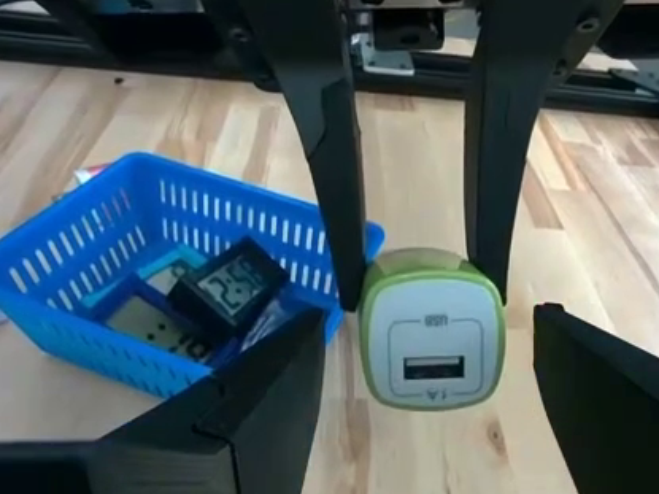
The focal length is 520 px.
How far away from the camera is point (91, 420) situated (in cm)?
24.3

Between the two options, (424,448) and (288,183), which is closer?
(424,448)

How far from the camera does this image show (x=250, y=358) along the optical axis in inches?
3.27

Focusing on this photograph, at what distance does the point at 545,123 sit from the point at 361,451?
0.391 metres

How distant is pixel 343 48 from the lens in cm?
11.3

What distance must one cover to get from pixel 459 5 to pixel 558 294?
0.773 feet

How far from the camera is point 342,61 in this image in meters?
0.113

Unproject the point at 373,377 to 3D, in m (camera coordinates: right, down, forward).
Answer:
(0.009, 0.026, 0.105)

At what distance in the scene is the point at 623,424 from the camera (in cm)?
6.9

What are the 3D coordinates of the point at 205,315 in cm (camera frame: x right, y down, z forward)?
(-5.6, 3.1, 24.7)

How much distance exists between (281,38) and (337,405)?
18.6 cm

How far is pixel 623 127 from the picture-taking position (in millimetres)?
498

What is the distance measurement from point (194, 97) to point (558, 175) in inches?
12.89

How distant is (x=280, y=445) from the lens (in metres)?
0.077

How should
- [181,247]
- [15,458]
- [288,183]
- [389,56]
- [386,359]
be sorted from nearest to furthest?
[15,458], [386,359], [181,247], [288,183], [389,56]

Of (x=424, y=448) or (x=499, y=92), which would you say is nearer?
(x=499, y=92)

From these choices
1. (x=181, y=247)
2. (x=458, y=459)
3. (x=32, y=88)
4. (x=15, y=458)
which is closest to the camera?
(x=15, y=458)

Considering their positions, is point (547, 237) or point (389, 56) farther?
point (389, 56)

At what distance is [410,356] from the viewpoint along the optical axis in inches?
4.03

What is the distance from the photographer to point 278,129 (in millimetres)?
448

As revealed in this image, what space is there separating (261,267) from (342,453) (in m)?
0.107

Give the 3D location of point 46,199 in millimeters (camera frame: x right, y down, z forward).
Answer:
(-182, -31, 359)

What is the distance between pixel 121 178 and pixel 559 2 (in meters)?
0.250
